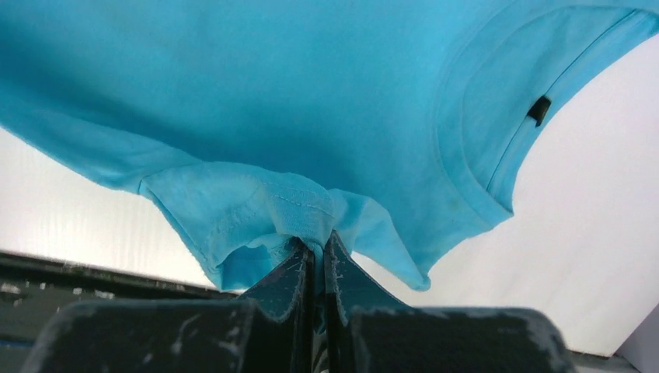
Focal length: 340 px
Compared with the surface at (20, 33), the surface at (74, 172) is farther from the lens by 40mm.
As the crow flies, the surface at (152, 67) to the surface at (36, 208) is 132mm.
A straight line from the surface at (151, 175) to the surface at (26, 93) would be 87mm long.
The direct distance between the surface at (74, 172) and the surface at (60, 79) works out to 61mm.
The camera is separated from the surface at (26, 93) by 190mm.
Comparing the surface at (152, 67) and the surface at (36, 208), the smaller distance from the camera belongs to the surface at (152, 67).
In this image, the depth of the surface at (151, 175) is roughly 188mm.
